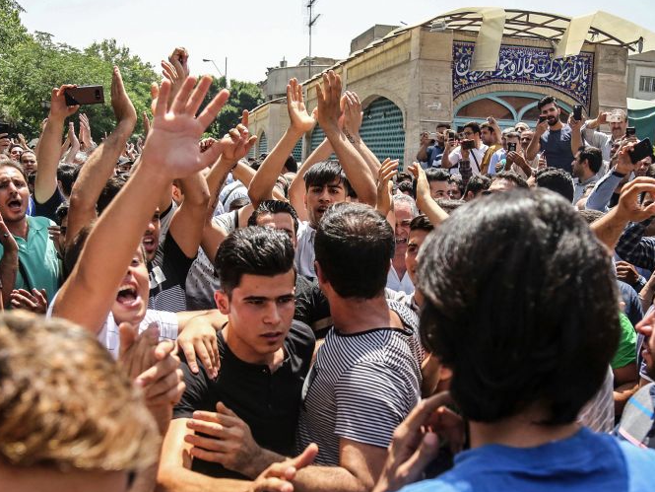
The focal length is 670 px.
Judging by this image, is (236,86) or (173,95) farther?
(236,86)

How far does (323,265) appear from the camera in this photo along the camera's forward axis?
2.49m

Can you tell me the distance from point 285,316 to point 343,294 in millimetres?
229

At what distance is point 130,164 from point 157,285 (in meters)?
9.18

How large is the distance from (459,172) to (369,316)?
9.09m

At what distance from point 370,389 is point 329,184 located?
323 centimetres

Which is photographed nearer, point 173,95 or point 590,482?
point 590,482

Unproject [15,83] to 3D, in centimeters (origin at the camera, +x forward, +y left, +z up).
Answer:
(2963, 1395, 725)

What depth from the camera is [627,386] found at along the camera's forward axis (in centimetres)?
346

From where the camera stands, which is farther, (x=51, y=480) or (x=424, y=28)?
(x=424, y=28)

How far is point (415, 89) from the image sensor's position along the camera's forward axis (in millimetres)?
20112

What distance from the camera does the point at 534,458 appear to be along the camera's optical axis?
3.68 feet

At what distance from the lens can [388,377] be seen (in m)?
2.16

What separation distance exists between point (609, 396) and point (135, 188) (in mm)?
1783

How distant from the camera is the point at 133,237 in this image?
1.93m

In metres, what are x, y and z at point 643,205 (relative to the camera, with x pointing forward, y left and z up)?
(3.65, -1.68, 0.21)

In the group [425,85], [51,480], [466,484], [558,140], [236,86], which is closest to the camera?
[51,480]

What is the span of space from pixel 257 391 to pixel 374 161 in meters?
3.59

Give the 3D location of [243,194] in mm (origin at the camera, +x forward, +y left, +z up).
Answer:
(7195, 906, 548)

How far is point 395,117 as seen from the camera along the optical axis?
2259 cm

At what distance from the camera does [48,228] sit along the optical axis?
4.88 metres

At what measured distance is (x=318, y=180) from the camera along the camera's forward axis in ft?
17.2

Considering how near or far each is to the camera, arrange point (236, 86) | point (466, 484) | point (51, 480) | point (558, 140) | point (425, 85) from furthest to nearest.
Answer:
point (236, 86), point (425, 85), point (558, 140), point (466, 484), point (51, 480)
